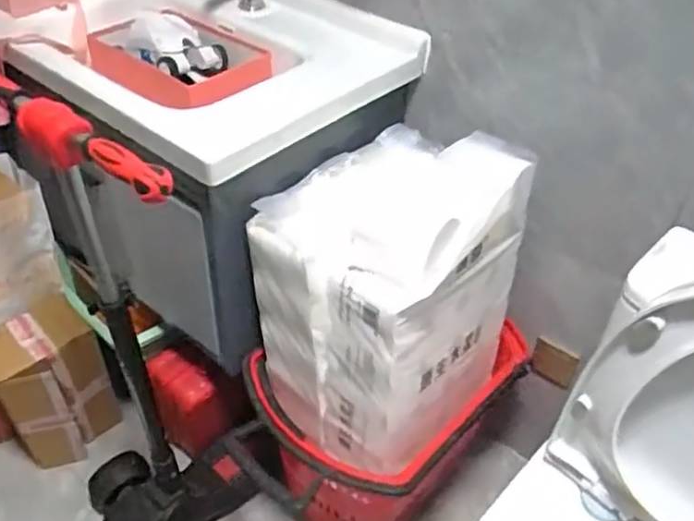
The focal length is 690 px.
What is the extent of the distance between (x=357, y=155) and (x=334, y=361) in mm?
338

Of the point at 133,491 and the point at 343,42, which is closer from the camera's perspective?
the point at 343,42

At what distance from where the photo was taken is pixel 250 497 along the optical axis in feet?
4.728

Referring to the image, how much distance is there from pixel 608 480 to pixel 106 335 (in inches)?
37.97

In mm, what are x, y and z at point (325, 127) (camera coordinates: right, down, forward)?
(-33, -208, 1070)

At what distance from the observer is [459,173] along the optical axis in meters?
1.079

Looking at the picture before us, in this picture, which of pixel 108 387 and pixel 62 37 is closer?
pixel 62 37

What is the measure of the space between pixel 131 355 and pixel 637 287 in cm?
97.8

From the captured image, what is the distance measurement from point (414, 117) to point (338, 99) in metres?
0.267

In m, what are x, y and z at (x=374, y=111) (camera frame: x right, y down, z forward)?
(0.049, -0.262, 1.210)

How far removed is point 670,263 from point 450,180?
1.115 feet

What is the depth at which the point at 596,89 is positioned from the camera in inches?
48.42

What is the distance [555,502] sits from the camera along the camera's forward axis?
3.395 feet

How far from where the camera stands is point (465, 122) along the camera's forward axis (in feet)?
4.245

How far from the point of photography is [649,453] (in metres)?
0.925

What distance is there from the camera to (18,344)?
1.253 meters

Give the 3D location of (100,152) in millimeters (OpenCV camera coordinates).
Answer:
(-254, -111, 706)

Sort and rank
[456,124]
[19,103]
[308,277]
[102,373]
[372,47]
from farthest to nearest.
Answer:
[102,373]
[456,124]
[372,47]
[308,277]
[19,103]

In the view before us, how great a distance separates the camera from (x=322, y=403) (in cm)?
116.6

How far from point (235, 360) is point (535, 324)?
0.606 m

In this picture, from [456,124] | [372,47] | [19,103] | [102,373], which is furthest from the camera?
[102,373]

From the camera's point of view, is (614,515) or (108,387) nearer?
(614,515)

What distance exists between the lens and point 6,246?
128.0 cm
